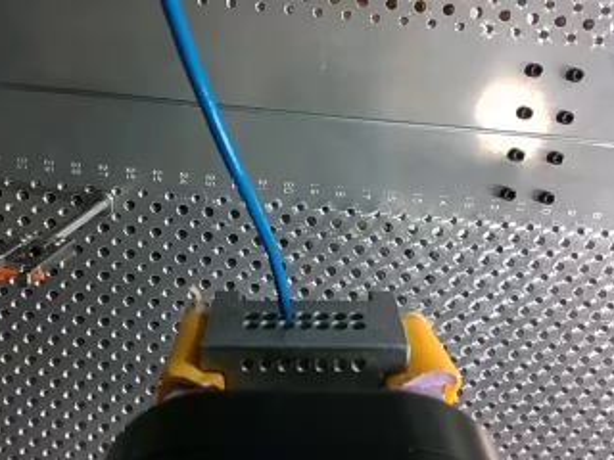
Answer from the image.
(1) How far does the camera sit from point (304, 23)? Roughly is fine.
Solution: 41 cm.
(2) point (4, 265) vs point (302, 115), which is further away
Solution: Point (302, 115).
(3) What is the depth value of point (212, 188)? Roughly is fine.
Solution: 44 cm.
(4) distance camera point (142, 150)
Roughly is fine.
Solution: 43 cm.
